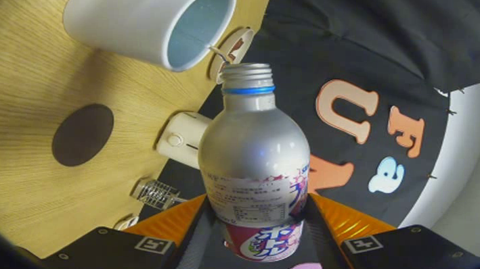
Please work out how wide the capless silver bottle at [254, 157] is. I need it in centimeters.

Around 5.8 cm, I'd say.

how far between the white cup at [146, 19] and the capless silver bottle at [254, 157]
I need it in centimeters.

Best guess: 9.2 cm.

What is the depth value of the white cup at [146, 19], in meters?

Roughly 0.086 m.

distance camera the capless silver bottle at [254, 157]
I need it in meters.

The depth is 0.099 m.

